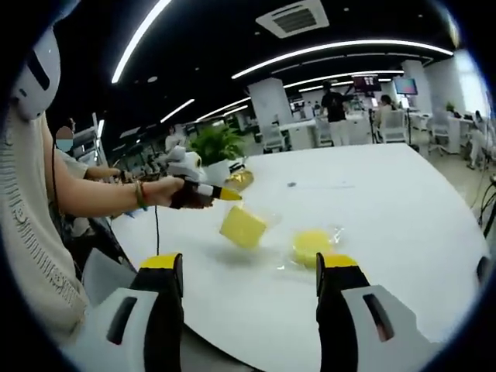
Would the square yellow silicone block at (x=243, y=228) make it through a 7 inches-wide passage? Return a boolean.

True

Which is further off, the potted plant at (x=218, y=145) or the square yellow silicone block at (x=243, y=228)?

potted plant

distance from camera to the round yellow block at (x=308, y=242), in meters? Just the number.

0.301

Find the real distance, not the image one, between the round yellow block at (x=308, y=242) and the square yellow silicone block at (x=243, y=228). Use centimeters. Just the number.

14.5

